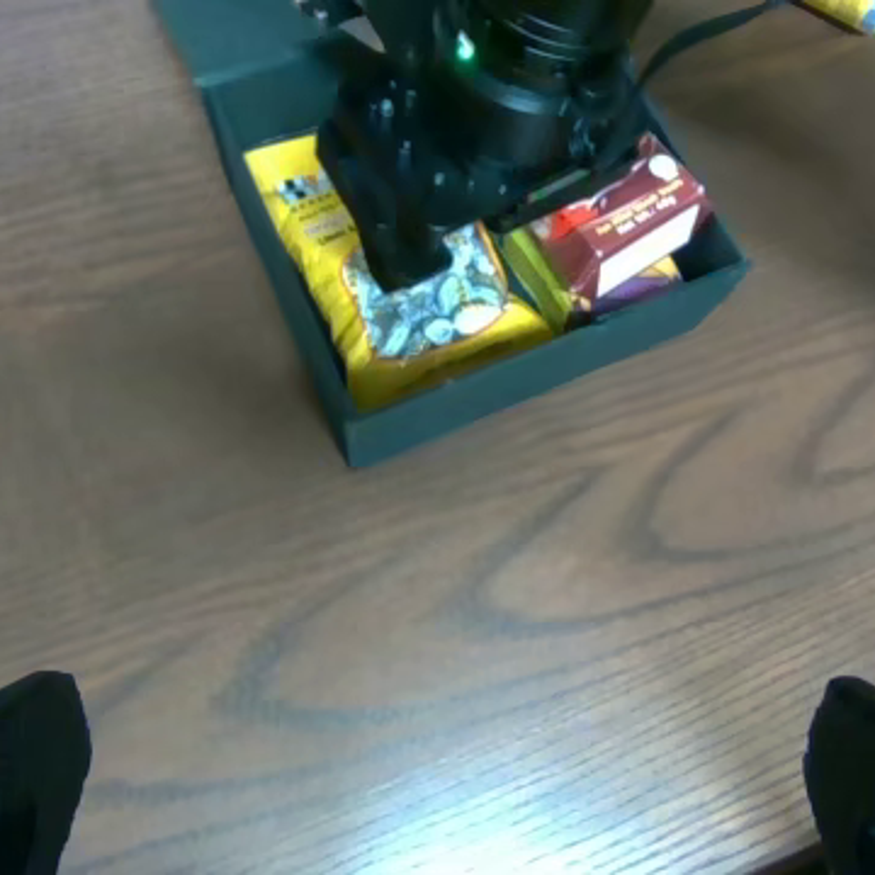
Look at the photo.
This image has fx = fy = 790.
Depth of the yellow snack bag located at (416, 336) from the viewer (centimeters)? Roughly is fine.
38 cm
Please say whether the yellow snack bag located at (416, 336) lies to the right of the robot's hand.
no
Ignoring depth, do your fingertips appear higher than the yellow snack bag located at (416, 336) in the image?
no
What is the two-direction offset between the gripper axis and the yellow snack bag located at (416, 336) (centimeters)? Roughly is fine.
1 cm to the left; 5 cm down
